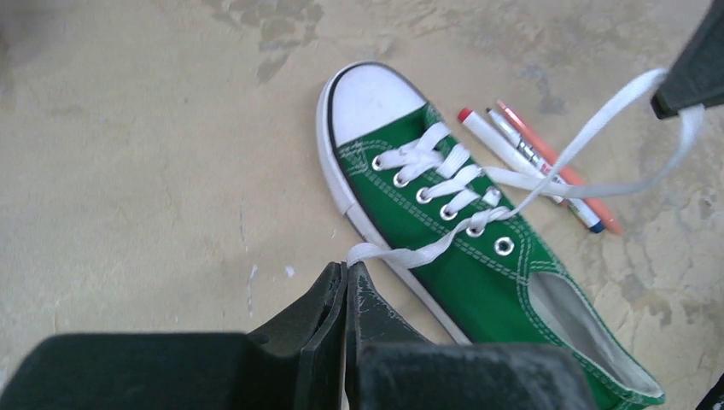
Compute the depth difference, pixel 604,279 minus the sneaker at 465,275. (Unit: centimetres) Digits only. 7.7
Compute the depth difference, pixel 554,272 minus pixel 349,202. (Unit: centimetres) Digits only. -3.7
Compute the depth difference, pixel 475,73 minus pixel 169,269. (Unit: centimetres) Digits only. 10.7
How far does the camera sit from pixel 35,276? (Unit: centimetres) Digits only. 19.5
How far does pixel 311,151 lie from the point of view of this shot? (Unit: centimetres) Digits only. 25.7
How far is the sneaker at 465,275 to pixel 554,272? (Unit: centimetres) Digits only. 4.6
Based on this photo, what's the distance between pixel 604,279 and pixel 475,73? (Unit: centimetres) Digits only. 19.8
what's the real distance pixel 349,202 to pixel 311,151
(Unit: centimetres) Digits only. 5.4
